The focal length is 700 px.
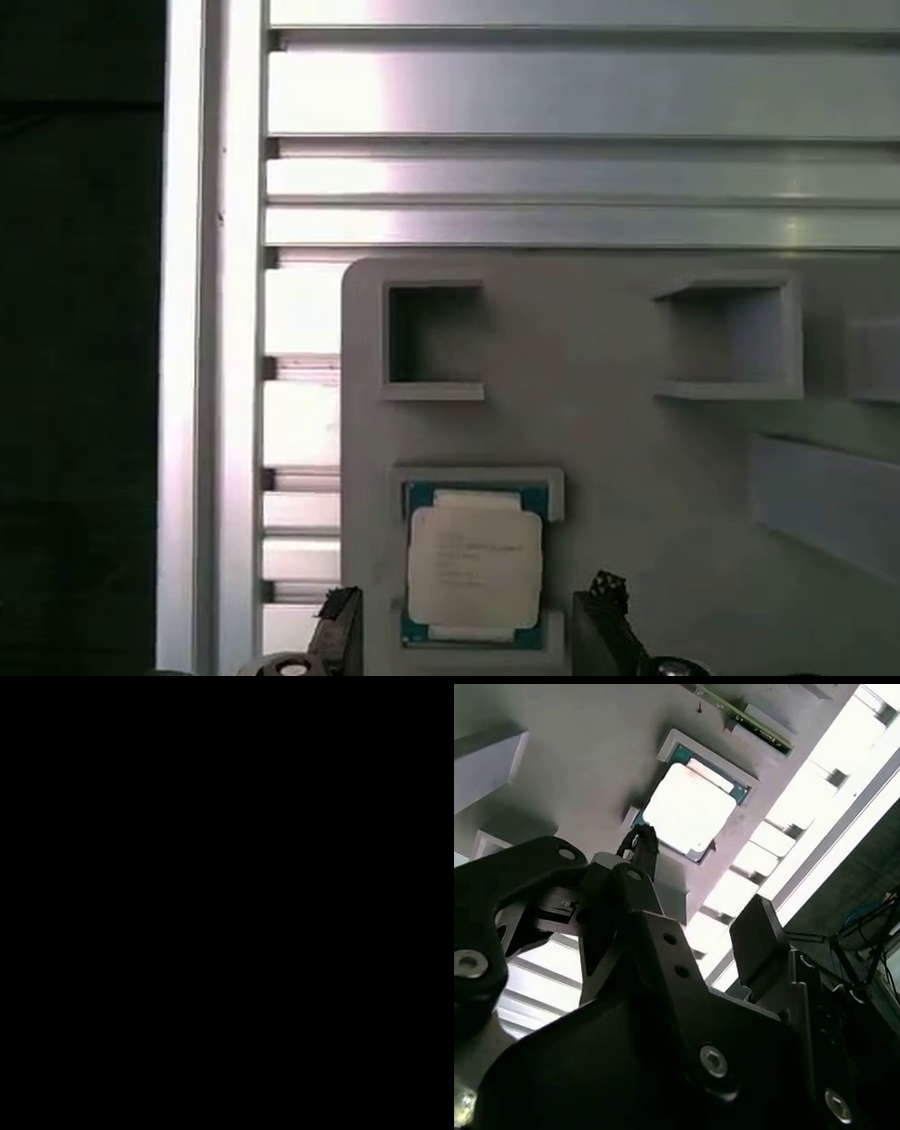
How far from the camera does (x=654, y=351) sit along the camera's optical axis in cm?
24.5

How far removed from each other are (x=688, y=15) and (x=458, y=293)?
0.432ft

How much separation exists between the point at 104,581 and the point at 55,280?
0.48 metres

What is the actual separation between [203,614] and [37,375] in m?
1.00

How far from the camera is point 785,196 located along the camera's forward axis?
0.26 meters

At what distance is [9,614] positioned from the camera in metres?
1.05

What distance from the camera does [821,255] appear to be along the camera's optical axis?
10.07 inches

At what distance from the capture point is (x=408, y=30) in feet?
0.84

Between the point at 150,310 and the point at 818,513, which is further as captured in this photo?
the point at 150,310

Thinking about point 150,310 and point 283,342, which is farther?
point 150,310

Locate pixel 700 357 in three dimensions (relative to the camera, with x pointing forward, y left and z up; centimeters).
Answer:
(24.5, -8.6, -0.7)

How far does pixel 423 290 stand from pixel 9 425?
109.0 cm

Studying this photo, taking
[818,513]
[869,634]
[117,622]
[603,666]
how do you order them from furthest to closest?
[117,622]
[869,634]
[818,513]
[603,666]

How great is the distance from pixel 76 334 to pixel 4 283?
0.15 m

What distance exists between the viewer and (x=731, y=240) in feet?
0.83

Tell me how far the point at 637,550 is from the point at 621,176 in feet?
0.43

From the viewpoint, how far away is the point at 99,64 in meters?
1.09

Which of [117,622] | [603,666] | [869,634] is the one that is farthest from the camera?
[117,622]

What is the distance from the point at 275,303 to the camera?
251mm

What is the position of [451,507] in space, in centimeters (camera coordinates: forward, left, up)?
(22.8, 0.0, -5.5)

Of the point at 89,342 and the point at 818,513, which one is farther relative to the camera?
the point at 89,342

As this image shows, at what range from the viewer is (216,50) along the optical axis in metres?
0.25

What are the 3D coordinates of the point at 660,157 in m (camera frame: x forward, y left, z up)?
(0.255, -0.076, 0.065)
